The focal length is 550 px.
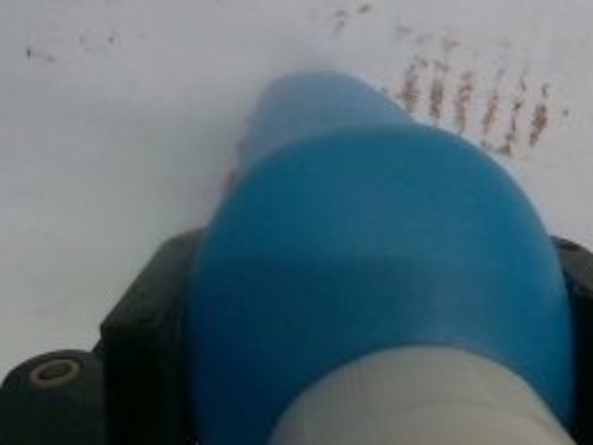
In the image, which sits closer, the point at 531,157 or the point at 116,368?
the point at 116,368

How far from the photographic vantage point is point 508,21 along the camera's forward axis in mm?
213

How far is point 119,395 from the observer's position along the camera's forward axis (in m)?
0.07

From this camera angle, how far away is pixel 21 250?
0.23 metres

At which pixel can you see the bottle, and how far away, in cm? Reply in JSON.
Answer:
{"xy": [373, 257], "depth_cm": 7.0}

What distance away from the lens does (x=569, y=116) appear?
224mm

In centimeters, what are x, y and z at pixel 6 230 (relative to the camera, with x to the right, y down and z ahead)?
(-12.0, 0.3, 23.0)

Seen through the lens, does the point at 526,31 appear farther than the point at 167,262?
Yes

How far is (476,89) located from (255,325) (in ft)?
0.59

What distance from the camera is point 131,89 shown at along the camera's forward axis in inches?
8.50

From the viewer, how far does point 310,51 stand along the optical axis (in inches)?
8.43

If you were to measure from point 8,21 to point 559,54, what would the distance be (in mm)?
214

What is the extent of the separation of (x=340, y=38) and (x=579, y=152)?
4.42 inches

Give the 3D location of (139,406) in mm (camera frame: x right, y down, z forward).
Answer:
(-21, 25, 74)

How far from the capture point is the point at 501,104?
0.727 feet

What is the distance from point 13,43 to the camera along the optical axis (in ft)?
0.69

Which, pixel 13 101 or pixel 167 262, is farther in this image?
pixel 13 101

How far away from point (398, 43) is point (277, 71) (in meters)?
0.05
